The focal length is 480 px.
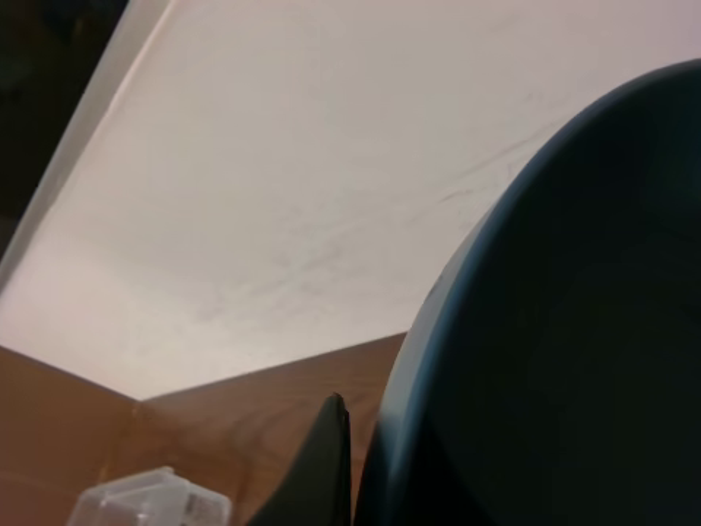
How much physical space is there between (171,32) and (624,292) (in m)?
0.283

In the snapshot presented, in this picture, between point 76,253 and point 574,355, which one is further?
point 76,253

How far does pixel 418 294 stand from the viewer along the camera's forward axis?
44.7 centimetres

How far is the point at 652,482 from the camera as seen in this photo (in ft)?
0.513

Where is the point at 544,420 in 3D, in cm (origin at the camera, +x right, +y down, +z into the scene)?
(6.0, 4.8, 14.4)

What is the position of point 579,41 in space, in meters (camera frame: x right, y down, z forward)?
(0.115, -0.111, 0.233)

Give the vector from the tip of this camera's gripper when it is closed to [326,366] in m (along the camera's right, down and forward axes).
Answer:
(-0.032, 0.098, 0.515)

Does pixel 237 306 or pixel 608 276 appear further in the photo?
pixel 237 306

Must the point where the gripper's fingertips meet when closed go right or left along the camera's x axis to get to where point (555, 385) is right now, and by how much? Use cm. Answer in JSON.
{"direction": "right", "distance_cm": 6.2}

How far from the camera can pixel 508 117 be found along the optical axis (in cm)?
27.6

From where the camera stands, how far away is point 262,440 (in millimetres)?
634

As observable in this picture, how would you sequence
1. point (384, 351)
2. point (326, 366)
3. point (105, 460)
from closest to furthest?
point (384, 351) → point (326, 366) → point (105, 460)

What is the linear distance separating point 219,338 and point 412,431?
2.030ft

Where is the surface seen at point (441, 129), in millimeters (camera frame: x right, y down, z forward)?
(57, -83, 294)

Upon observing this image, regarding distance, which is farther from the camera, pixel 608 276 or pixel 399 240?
pixel 399 240

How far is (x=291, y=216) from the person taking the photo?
39.9 centimetres

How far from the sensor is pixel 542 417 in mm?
144

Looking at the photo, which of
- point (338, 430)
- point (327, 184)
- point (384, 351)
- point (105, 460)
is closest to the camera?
point (338, 430)

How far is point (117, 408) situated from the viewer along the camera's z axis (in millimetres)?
1078

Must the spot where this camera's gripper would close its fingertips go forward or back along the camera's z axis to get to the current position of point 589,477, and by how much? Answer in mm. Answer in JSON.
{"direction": "forward", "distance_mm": 54}

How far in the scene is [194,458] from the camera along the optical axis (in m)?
0.759

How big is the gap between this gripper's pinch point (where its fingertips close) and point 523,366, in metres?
0.069

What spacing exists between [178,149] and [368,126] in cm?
15.8

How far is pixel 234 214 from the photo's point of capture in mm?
415

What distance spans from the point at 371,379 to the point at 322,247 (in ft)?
0.596

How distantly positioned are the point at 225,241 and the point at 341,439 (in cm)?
39.8

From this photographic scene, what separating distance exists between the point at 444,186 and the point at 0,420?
1046 millimetres
